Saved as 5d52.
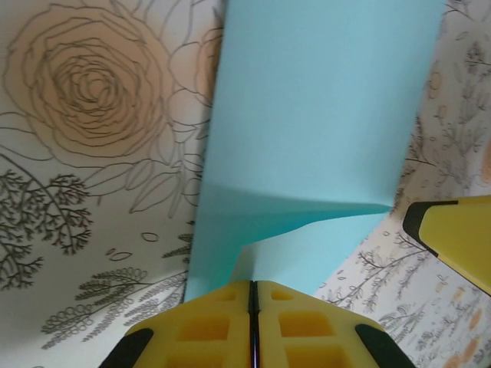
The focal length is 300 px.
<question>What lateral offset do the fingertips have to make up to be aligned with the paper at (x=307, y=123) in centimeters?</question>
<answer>2.1 cm to the right</answer>
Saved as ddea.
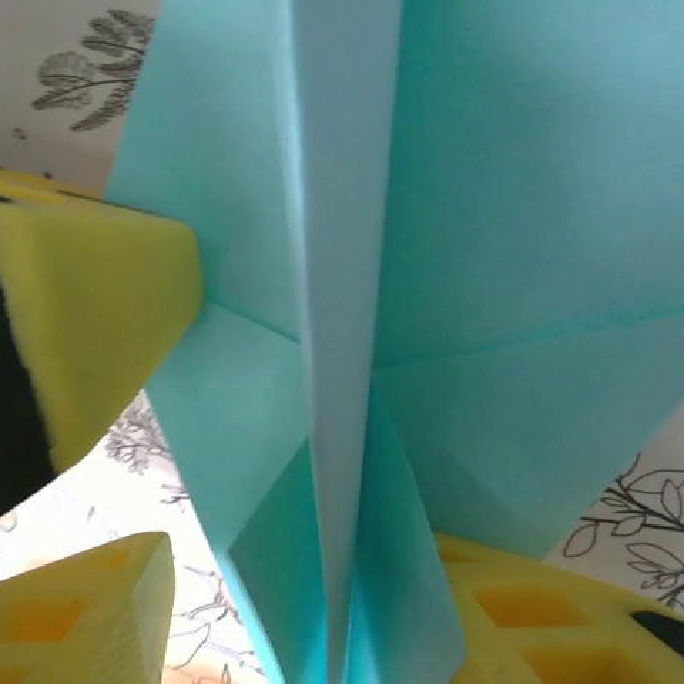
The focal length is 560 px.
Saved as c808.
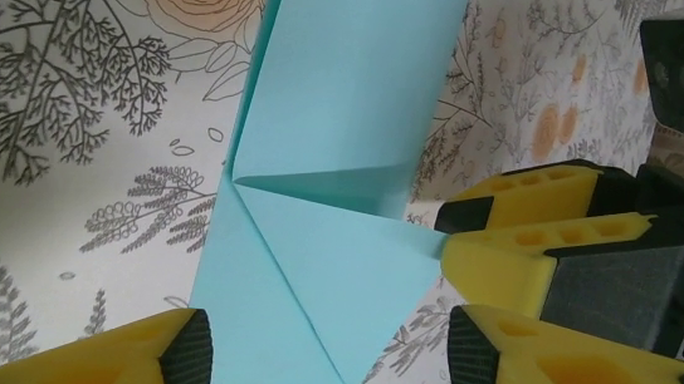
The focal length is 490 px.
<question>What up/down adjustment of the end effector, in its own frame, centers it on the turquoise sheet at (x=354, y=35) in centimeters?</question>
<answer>3.5 cm up</answer>
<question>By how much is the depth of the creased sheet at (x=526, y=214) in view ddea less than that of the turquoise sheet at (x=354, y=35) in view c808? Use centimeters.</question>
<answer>8.3 cm</answer>
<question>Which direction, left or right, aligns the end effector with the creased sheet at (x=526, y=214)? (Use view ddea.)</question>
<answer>Right</answer>
